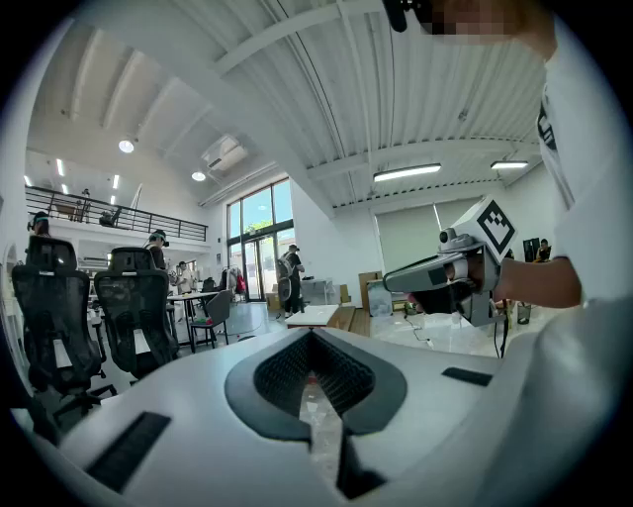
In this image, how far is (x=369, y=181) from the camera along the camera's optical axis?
283.2 centimetres

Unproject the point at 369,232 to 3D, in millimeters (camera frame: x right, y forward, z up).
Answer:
(1471, 3787, 575)

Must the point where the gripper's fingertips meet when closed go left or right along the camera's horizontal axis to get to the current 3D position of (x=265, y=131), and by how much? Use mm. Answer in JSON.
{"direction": "left", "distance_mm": 512}

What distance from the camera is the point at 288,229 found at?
4925 mm

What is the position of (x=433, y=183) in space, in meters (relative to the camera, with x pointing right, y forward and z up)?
(2.964, 2.899, 1.740)

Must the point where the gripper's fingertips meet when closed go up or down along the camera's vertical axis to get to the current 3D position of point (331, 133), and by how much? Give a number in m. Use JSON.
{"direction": "up", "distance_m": 1.597}

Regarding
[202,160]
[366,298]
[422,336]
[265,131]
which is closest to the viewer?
[265,131]

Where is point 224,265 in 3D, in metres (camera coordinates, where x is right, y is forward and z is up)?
(-3.671, 5.532, -0.493)

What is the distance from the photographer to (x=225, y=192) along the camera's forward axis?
5384mm

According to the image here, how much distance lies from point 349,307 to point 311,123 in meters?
3.635

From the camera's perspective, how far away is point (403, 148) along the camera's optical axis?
1.753 m

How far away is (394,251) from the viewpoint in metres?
3.605

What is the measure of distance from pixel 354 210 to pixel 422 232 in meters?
1.932

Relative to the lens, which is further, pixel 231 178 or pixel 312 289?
pixel 231 178

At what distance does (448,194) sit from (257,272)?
6.472 metres

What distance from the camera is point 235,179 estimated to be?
505.9cm

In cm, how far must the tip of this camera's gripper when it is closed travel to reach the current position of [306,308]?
175.0

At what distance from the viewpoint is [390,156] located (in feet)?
6.181

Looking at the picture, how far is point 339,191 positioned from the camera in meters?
3.202

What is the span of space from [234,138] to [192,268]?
5.534m

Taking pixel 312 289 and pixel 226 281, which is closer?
pixel 312 289

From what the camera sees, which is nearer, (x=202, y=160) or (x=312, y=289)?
(x=312, y=289)

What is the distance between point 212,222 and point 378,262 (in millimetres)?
6876

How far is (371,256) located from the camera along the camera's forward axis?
372.3cm

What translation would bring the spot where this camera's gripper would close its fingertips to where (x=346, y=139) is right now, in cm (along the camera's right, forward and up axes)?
(43.2, 158.2, 160.1)

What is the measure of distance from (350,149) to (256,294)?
5.195 metres

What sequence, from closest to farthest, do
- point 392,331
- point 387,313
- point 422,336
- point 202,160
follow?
point 422,336, point 392,331, point 387,313, point 202,160
